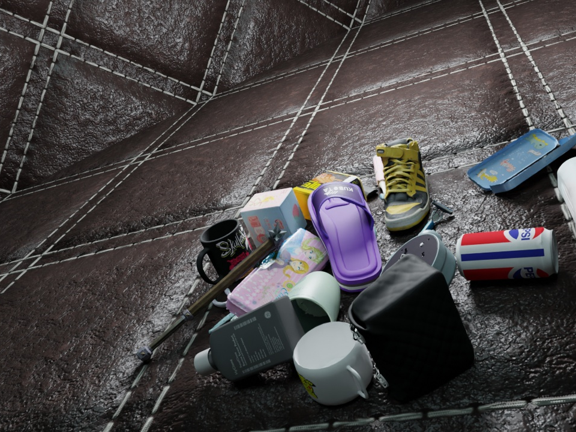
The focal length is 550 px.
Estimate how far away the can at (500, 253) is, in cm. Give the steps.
Opposite edges: (455, 258), (557, 249)
Actual size parallel to the image plane ≈ 14.7 cm
Size in the image = √((557 − 455)² + (258 − 249)²) = 102 px
Depth = focal length × actual size ÷ size in the image = 550 × 14.7 ÷ 102 = 79.3 cm
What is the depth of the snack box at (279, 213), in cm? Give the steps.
Opposite edges: (244, 225), (298, 203)
Actual size parallel to the image plane ≈ 12.0 cm
Size in the image = √((298 − 244)² + (225 − 203)²) = 58 px
Depth = focal length × actual size ÷ size in the image = 550 × 12.0 ÷ 58 = 113.8 cm
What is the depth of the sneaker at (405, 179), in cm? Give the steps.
Opposite edges: (393, 140), (411, 227)
Actual size parallel to the image plane ≈ 17.3 cm
Size in the image = √((411 − 393)² + (227 − 140)²) = 89 px
Depth = focal length × actual size ÷ size in the image = 550 × 17.3 ÷ 89 = 106.9 cm
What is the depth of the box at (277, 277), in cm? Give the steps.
Opposite edges: (231, 312), (320, 240)
Actual size parallel to the image plane ≈ 19.6 cm
Size in the image = √((320 − 231)² + (312 − 240)²) = 114 px
Depth = focal length × actual size ÷ size in the image = 550 × 19.6 ÷ 114 = 94.6 cm
